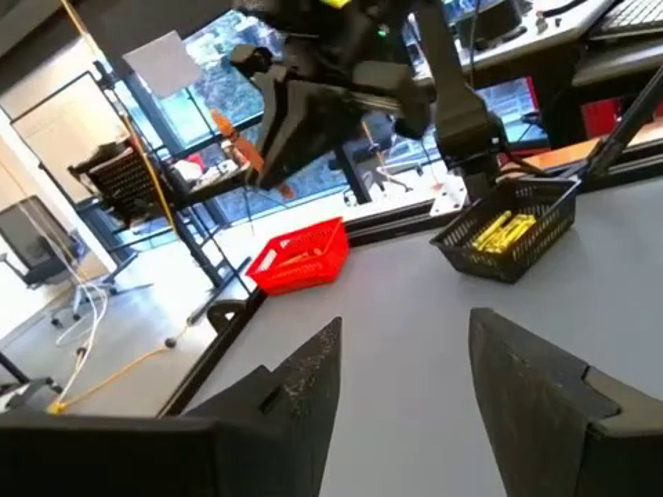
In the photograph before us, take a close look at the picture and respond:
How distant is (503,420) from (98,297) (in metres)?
4.720

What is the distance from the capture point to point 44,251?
3.974 meters

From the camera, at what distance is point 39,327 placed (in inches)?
161.86

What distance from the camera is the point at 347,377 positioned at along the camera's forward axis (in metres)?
0.485

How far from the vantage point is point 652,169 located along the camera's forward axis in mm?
524

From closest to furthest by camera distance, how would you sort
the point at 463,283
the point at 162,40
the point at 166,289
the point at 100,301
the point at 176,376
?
the point at 463,283 → the point at 176,376 → the point at 162,40 → the point at 166,289 → the point at 100,301

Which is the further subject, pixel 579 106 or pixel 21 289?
pixel 21 289

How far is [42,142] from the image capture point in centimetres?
395.0

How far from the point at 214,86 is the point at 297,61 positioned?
350.9 cm

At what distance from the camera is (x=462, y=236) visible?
0.562 metres

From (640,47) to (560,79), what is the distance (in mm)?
133

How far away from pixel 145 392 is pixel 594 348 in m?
2.586

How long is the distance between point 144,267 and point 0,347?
1280mm

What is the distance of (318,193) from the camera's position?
3724 millimetres

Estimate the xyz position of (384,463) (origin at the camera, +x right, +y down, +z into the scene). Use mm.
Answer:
(45, 180, 370)

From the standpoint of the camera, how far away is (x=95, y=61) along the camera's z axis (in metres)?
3.584

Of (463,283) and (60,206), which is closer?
(463,283)

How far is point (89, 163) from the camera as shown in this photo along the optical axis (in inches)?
95.42

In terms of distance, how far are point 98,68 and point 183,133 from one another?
0.776 meters

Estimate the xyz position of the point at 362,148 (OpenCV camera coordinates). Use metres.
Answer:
(0.189, -0.595, 2.662)

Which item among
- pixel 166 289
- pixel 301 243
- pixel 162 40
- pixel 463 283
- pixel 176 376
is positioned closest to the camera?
pixel 463 283

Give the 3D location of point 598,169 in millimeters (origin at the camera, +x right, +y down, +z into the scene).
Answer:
(342, -101, 550)

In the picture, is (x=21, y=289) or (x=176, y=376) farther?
(x=21, y=289)
